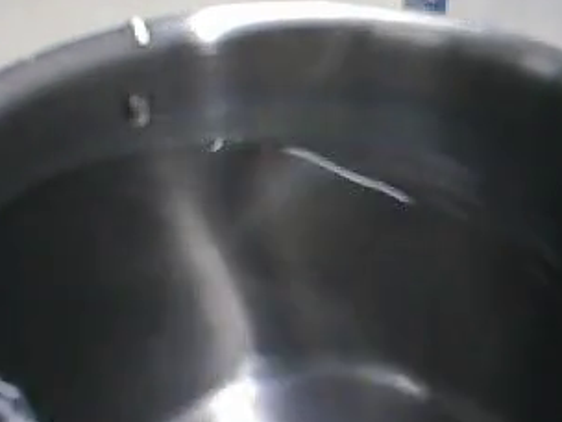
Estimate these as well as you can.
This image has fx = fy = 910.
Estimate depth: the point at (x=243, y=300). (in metres) 0.15 m.
Estimate depth: the point at (x=13, y=47). (in metres) 0.52 m.
Estimate depth: the point at (x=248, y=341). (in metres) 0.15 m.
Estimate depth: the point at (x=15, y=24). (in metres) 0.55 m.
Estimate depth: the point at (x=389, y=187). (in metres) 0.14 m.
Estimate depth: the point at (x=26, y=28). (in metres) 0.55 m.
